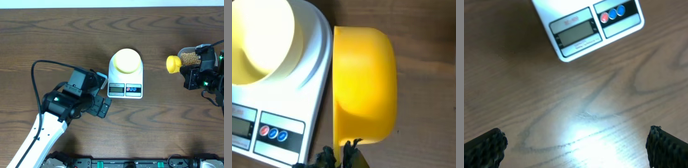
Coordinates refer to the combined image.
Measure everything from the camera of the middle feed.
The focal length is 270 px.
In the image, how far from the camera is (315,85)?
12.97 inches

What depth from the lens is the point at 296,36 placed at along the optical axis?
0.962 feet

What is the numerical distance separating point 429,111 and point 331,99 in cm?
11.8

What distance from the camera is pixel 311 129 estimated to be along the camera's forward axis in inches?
12.84

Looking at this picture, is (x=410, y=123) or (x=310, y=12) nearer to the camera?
(x=410, y=123)

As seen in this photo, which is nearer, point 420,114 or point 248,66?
point 420,114

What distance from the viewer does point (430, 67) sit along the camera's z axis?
0.31 meters

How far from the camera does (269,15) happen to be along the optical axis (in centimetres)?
33.0

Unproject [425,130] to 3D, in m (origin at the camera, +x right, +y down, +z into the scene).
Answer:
(0.088, 0.050, 0.299)

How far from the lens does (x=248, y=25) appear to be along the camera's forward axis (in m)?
0.34

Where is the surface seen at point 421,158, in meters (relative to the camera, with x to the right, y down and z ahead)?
(0.083, 0.080, 0.294)

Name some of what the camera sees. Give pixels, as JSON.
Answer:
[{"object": "bright yellow measuring spoon", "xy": [363, 82]}]

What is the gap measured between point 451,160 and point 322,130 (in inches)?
5.86

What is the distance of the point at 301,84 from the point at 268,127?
0.07m

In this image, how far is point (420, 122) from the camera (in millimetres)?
303

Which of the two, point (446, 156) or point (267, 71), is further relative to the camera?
point (267, 71)

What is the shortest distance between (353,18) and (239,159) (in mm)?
248

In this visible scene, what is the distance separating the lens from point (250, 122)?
351mm
